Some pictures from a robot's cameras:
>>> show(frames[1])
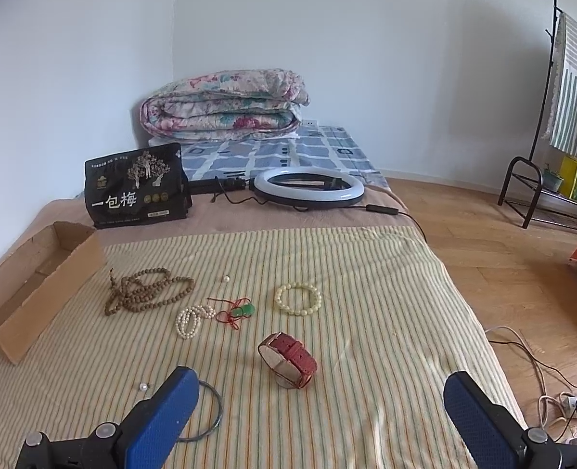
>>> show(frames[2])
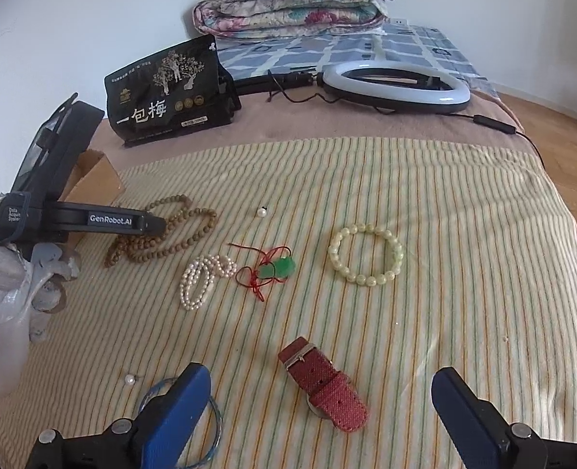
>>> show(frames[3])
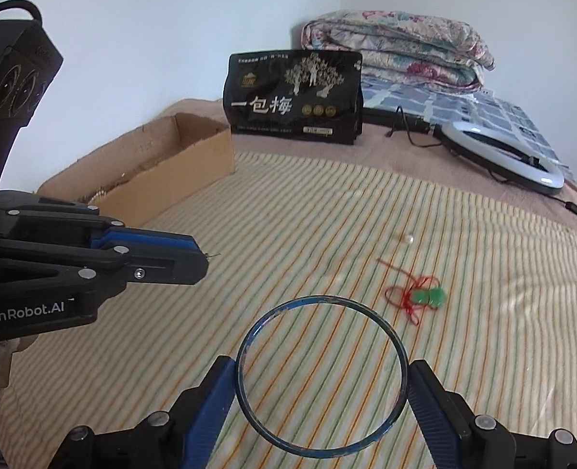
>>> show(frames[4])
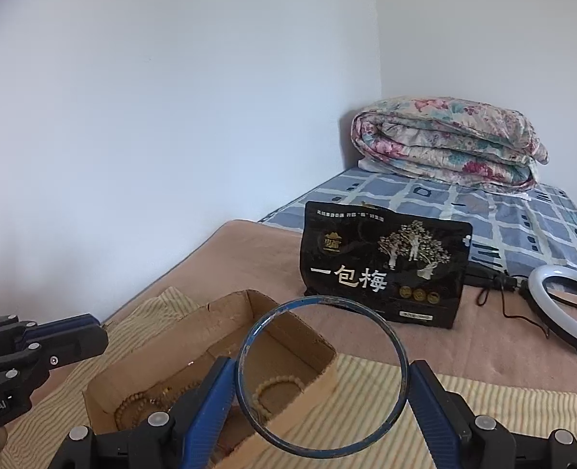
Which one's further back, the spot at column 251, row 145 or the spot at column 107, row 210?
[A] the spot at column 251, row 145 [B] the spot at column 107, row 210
A

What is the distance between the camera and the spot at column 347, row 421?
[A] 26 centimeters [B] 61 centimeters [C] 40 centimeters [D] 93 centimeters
A

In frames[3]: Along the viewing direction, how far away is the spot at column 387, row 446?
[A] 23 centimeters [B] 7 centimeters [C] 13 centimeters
C

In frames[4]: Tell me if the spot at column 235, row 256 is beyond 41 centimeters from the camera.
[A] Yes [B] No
A

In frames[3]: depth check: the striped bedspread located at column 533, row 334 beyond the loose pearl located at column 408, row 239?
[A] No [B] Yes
A

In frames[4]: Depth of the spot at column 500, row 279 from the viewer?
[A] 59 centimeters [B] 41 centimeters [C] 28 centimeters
B

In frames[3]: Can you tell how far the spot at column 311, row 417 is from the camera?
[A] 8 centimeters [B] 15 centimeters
B

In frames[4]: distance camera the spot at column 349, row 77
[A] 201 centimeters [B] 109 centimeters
B

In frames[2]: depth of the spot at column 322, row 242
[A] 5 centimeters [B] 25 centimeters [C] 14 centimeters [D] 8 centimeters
B

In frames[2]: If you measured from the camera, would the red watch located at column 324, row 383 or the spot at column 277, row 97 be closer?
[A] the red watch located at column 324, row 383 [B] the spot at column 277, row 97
A

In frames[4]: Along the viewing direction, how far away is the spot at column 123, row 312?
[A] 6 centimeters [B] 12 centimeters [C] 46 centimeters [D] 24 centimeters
C

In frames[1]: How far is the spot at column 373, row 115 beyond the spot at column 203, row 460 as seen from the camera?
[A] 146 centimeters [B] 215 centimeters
A

